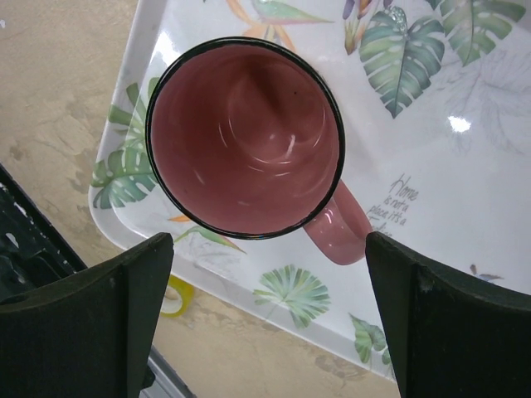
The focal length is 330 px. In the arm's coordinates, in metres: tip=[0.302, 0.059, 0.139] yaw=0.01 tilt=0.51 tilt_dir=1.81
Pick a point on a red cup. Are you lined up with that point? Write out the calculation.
Red cup: pixel (246, 132)
Where the gripper would land: (268, 236)
Offset right in the image ≈ -0.028 m
Offset up in the image ≈ 0.030 m
Image right, in the arm's axes = (cos(yaw), sin(yaw)) = (cos(0.01), sin(0.01)) = (1.000, 0.010)
Image up, in the arm's axes = (-sin(yaw), cos(yaw)) = (-0.010, 1.000)
Move = offset right · image right + offset up · image up = -0.028 · (1.000, 0.010) + 0.030 · (-0.010, 1.000) = (-0.028, 0.030) m
Target = tip + move = (0.302, 0.059) + (-0.028, 0.030) = (0.274, 0.089) m
Length of the move = √((-0.028)² + 0.030²) = 0.041 m
Lined up (within 0.02 m)? 0.041 ≥ 0.02, so no
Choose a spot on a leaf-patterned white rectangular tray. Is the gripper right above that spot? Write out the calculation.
Leaf-patterned white rectangular tray: pixel (428, 76)
Where the gripper would land: (268, 236)
Offset right in the image ≈ 0.096 m
Offset up in the image ≈ 0.066 m
Image right, in the arm's axes = (cos(yaw), sin(yaw)) = (cos(0.01), sin(0.01)) = (1.000, 0.010)
Image up, in the arm's axes = (-sin(yaw), cos(yaw)) = (-0.010, 1.000)
Move = offset right · image right + offset up · image up = 0.096 · (1.000, 0.010) + 0.066 · (-0.010, 1.000) = (0.095, 0.067) m
Target = tip + move = (0.302, 0.059) + (0.095, 0.067) = (0.397, 0.126) m
Length of the move = √(0.095² + 0.067²) = 0.116 m
Lined up (within 0.02 m)? 0.116 ≥ 0.02, so no
